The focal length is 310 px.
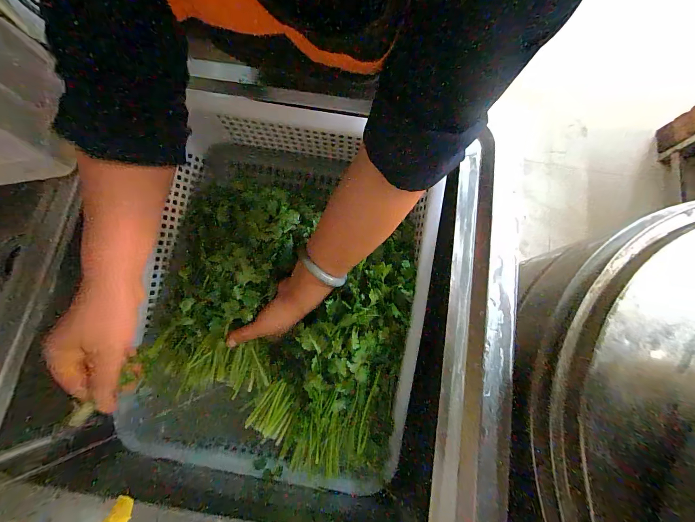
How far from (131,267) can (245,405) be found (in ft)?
0.742

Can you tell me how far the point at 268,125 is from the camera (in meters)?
0.417

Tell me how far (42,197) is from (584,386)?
62.8 cm

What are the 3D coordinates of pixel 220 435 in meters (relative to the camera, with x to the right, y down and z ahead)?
(-0.167, 0.229, 0.412)

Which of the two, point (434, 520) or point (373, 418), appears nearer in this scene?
point (434, 520)

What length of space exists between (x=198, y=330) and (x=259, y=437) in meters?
0.159

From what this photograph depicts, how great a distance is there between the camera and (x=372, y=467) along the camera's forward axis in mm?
396

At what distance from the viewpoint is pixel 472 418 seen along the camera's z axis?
1.083 feet

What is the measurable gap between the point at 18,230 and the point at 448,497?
0.565m

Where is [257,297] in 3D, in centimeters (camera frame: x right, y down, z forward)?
(-11.9, 4.8, 41.3)

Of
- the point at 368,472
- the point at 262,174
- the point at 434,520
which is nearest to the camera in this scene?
the point at 434,520

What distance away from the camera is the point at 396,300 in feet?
1.310

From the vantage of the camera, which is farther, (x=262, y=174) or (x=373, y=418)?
(x=262, y=174)

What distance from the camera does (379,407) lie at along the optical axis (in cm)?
40.8

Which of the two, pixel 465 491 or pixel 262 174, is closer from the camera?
pixel 465 491

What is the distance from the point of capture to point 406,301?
0.400 meters

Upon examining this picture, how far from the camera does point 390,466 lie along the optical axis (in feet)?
1.299

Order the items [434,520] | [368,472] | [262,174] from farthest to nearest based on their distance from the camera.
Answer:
[262,174] > [368,472] > [434,520]

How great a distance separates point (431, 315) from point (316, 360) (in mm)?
152

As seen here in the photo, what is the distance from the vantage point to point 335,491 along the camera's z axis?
0.387 m

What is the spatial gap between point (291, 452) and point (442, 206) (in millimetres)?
366

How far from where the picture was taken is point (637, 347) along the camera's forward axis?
292 millimetres

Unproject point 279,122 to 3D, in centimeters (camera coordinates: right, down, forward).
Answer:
(-8.9, -18.1, 41.0)
